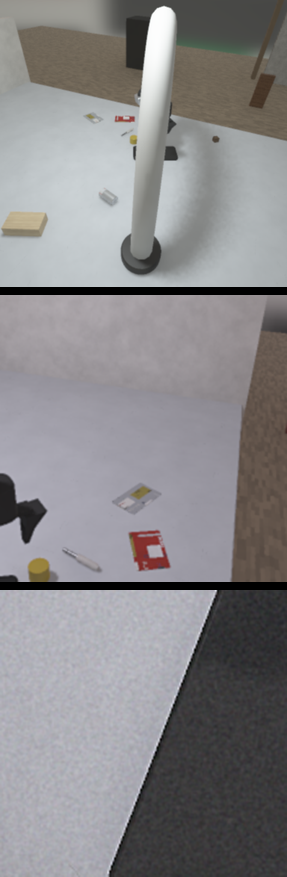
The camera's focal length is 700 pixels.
Input: Give me the depth of pixel (191, 780).
Output: 22 centimeters
Input: Find the depth of pixel (114, 632).
Output: 22 centimeters
Input: What's the depth to pixel (286, 660)?
Output: 20 centimeters
Input: ok so pixel (248, 651) and pixel (106, 835), which one is further away from the camera in this shot
Output: pixel (106, 835)
Input: Judge whether pixel (147, 674) lies more than 10 centimeters away from the camera. (Y/N)
Output: Y
Input: What is the distance between the camera and pixel (202, 745)?
Output: 22 centimeters
Input: Quick check: how far is pixel (114, 632) from pixel (106, 835)?
Output: 7 centimeters
